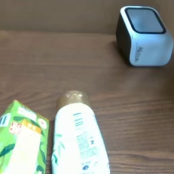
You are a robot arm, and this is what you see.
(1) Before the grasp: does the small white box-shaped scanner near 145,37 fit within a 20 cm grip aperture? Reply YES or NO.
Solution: YES
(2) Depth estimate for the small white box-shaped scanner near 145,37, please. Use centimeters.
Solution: about 47.7 cm
